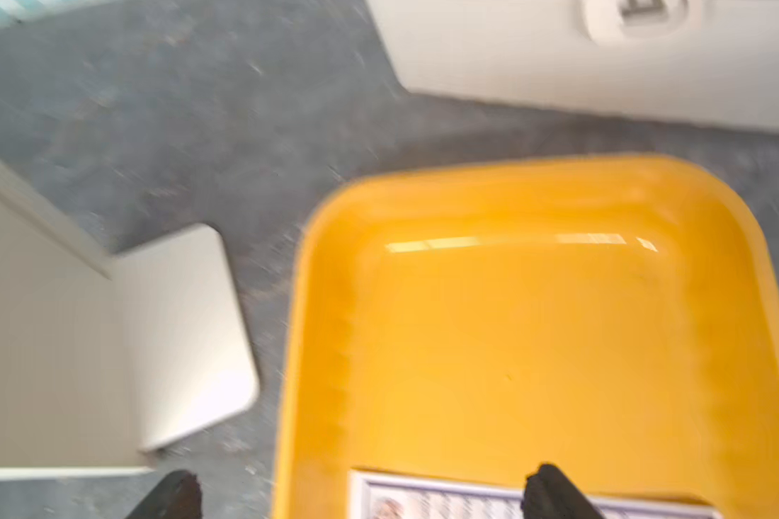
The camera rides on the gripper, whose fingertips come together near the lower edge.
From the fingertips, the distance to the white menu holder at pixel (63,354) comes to twenty-seven centimetres.
